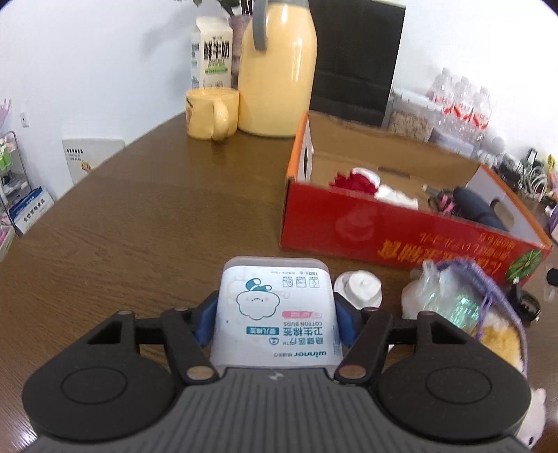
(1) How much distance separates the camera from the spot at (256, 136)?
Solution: 0.443 metres
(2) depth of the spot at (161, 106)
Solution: 0.689 metres
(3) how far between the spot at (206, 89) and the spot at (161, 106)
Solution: 0.375 metres
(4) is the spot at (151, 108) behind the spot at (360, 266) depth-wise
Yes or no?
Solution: Yes
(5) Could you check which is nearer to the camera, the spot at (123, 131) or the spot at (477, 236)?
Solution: The spot at (477, 236)
